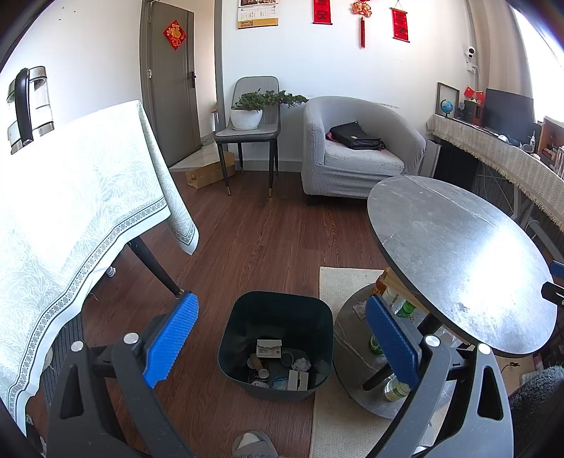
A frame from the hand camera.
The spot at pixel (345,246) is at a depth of 1.0 metres.
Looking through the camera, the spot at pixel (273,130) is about 1.3 metres away.
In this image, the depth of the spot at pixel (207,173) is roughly 1.8 metres.
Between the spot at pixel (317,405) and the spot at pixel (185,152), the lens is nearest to the spot at pixel (317,405).
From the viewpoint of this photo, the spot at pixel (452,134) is 1.1 metres away.
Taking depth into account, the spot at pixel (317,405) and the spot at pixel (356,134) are 1.5 metres apart.
